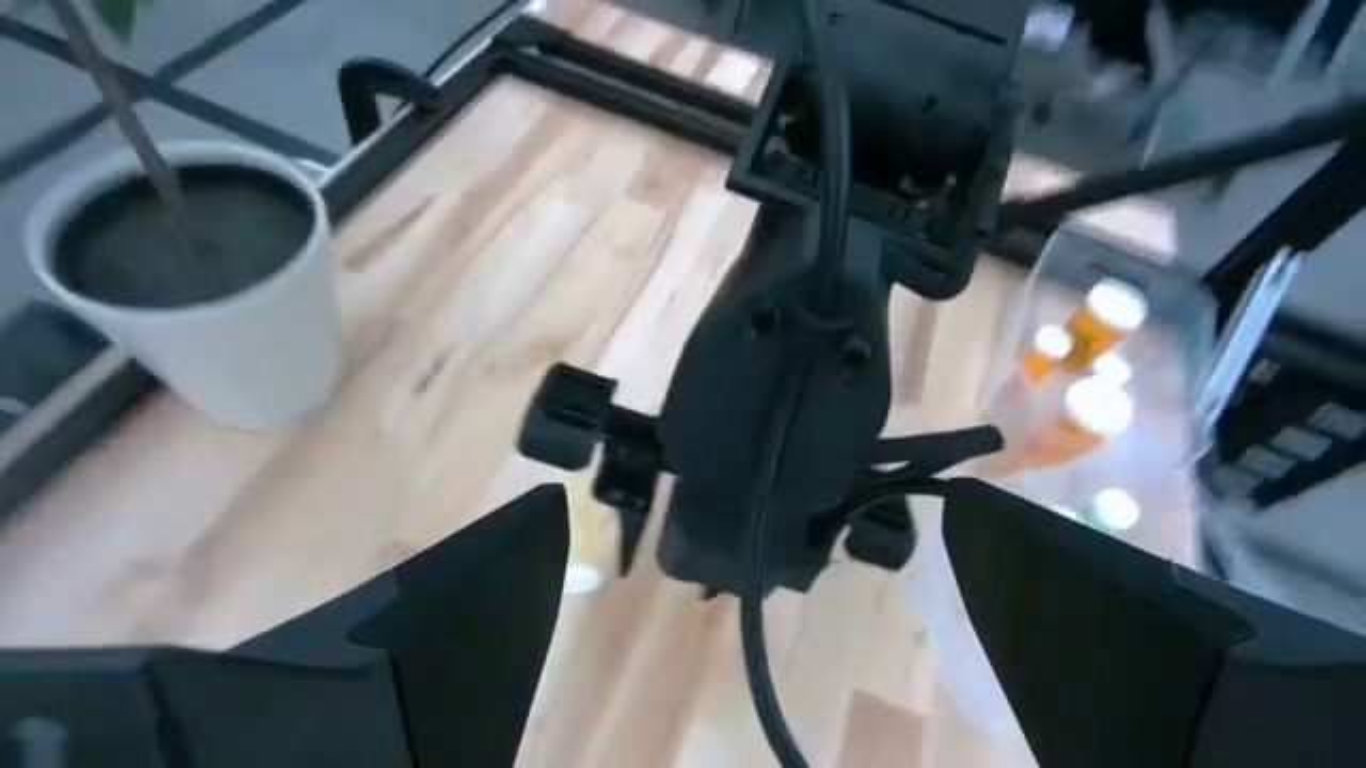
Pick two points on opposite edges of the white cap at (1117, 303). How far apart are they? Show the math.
Physical size ≈ 4.6 cm
Edges: (1092, 287), (1142, 320)
Size in pixels = √((1142 - 1092)² + (320 - 287)²) = 60 px
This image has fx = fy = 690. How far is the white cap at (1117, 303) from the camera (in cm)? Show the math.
Depth = focal length × physical size / size in pixels = 690 × 4.6 / 60 = 52.9 cm
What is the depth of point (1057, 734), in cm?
7.9
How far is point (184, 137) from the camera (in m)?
1.784
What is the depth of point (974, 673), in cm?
44.1
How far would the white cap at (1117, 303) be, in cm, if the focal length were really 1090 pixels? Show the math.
Depth = focal length × physical size / size in pixels = 1090 × 4.6 / 60 = 83.6 cm
